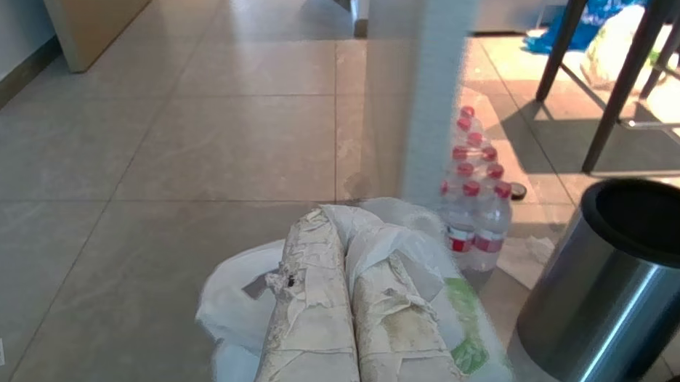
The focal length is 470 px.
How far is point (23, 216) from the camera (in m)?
1.25
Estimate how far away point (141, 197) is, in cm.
129.0
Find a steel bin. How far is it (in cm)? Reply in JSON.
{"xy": [626, 285], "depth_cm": 67.4}
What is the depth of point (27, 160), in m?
1.45
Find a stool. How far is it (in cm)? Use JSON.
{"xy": [626, 67], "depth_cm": 109.3}
